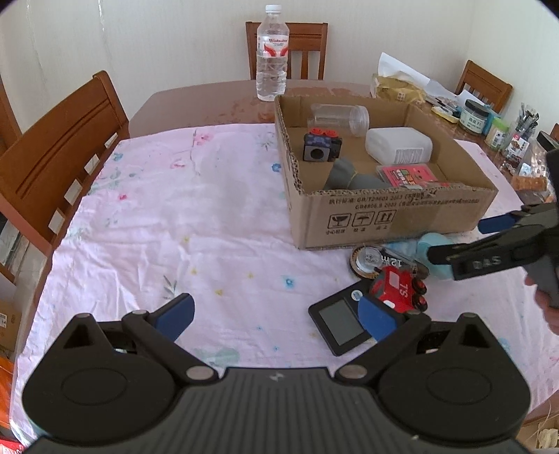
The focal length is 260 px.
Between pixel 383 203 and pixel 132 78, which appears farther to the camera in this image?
pixel 132 78

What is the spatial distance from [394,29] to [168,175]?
55.10 inches

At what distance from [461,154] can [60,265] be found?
0.54 m

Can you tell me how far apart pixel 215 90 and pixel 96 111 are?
0.30 metres

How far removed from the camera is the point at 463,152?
276 millimetres

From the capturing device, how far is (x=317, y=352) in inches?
7.82

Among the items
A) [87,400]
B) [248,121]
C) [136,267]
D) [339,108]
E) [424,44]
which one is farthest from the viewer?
[424,44]

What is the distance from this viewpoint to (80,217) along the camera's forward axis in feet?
0.94

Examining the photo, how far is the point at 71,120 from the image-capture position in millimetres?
358

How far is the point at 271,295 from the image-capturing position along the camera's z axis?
9.14 inches

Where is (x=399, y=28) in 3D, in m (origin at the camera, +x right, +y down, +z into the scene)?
(0.648, -1.096, 0.933)

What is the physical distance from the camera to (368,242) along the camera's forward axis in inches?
10.36

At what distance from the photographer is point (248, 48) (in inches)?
39.00

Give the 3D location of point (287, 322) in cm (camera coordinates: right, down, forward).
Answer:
(0.9, 7.5, 21.6)

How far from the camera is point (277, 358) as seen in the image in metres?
0.20

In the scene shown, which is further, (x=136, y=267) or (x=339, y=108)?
(x=339, y=108)

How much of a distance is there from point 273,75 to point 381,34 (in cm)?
103.8

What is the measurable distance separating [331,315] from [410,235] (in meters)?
0.13

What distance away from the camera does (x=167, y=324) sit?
0.336ft

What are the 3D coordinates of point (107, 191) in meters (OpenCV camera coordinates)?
(-0.246, -0.064, 0.317)

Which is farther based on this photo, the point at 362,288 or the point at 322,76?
the point at 322,76

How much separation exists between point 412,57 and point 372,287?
1511 mm

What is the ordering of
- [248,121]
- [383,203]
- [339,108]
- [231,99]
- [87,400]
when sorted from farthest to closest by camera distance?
1. [231,99]
2. [248,121]
3. [339,108]
4. [383,203]
5. [87,400]
